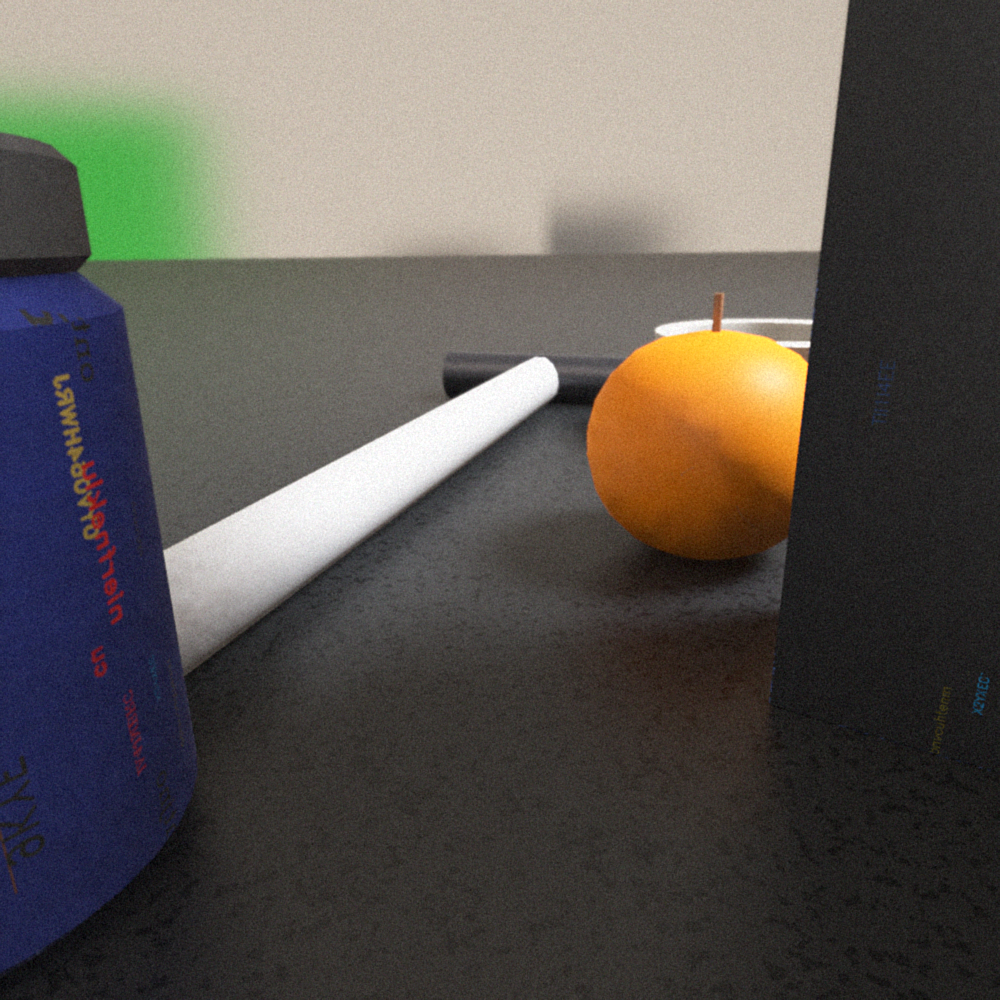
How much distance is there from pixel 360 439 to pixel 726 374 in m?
0.209

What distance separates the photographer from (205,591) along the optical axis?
0.160m

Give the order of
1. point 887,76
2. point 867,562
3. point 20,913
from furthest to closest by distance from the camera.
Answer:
point 867,562, point 887,76, point 20,913

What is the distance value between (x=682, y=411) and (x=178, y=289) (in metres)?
1.568

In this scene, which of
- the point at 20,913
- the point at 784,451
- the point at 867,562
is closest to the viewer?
the point at 20,913

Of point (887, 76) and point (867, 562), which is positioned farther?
point (867, 562)

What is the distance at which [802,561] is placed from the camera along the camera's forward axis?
14.0 cm

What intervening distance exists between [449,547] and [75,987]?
0.149 m

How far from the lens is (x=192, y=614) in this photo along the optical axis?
0.507 feet

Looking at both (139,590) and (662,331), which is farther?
(662,331)

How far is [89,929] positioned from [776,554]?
186 millimetres

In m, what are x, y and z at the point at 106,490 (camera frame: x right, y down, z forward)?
(-0.049, -0.001, 0.096)

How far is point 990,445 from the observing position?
0.119m

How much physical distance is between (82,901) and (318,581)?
117 millimetres

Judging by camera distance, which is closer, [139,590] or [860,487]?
[139,590]

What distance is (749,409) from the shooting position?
7.38 inches

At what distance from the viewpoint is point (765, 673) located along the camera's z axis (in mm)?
164

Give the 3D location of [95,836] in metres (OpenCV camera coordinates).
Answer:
(-0.052, 0.043, 0.099)

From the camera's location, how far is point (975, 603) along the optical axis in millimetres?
127

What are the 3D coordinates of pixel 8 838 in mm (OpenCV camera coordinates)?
(-57, 39, 89)

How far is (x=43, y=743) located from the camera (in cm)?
9.1

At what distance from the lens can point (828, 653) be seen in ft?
0.468

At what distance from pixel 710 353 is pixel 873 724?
0.317ft
